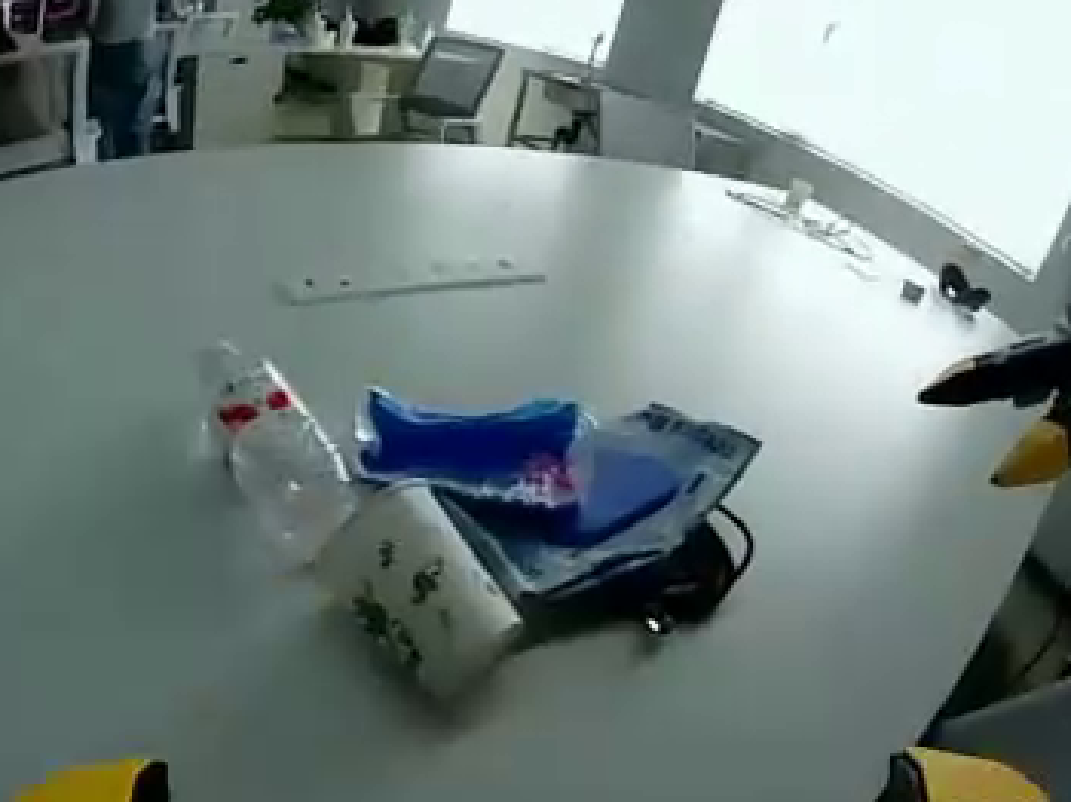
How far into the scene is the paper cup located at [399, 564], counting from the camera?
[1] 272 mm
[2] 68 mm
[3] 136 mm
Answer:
1
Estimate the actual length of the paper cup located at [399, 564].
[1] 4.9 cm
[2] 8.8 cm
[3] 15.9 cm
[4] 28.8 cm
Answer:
2
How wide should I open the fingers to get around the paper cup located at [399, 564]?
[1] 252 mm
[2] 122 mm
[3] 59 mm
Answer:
3
